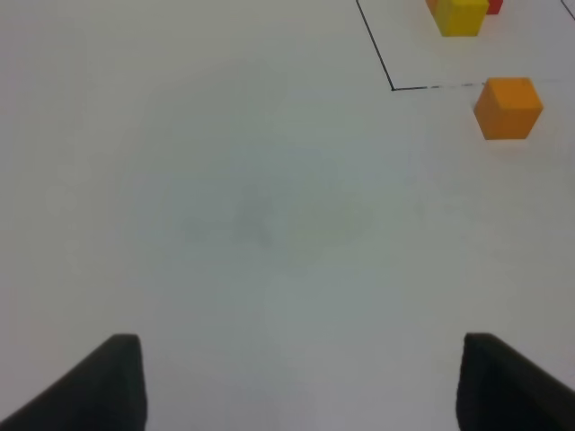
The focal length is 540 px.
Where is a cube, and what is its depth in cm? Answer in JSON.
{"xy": [458, 17], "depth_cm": 58.4}
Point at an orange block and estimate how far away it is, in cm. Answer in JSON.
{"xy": [509, 107], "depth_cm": 47.7}
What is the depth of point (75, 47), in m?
0.562
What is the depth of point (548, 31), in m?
0.611
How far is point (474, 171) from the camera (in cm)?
48.3
